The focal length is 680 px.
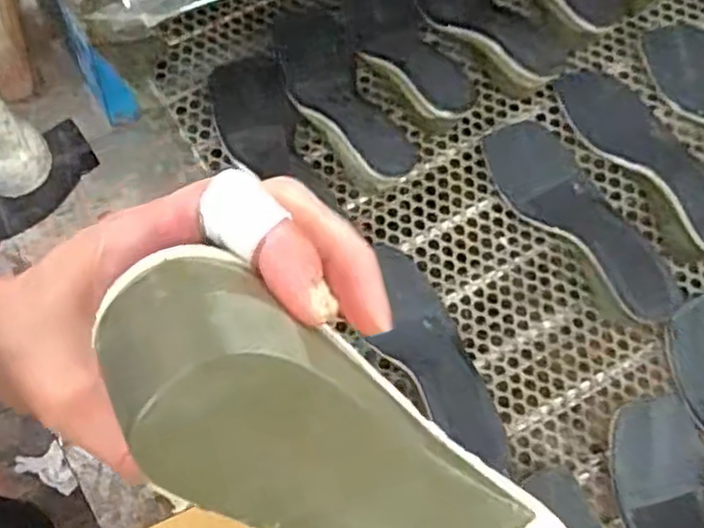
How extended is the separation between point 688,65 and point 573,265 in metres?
0.28

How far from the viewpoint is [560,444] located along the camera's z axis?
62.2 cm

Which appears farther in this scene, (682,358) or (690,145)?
(690,145)

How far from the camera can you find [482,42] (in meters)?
0.77

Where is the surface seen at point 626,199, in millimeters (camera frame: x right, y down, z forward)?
(256, -55, 728)

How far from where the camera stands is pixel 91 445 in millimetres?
181

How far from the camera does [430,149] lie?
0.73 metres

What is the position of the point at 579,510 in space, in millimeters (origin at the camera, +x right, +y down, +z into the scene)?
(190, 212, 600)

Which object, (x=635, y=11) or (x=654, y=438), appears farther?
(x=635, y=11)

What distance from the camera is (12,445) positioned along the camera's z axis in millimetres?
1171

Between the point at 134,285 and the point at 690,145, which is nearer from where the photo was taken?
the point at 134,285

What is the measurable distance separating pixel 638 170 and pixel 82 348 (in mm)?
657

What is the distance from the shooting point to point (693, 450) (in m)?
0.64

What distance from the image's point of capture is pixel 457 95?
0.77 metres

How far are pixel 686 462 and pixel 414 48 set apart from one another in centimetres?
48.2

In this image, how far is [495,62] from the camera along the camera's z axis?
0.77 m

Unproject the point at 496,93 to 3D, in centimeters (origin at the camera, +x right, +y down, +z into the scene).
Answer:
(14.0, -16.8, 76.6)

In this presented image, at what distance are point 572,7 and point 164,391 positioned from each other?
0.78 meters

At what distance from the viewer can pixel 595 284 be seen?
27.09 inches

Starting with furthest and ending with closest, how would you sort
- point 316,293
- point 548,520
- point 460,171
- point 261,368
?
point 460,171 > point 548,520 > point 316,293 > point 261,368

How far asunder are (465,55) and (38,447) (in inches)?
38.96

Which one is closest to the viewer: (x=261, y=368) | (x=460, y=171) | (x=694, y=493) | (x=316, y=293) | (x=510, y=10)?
(x=261, y=368)

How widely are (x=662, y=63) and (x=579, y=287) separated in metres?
0.28
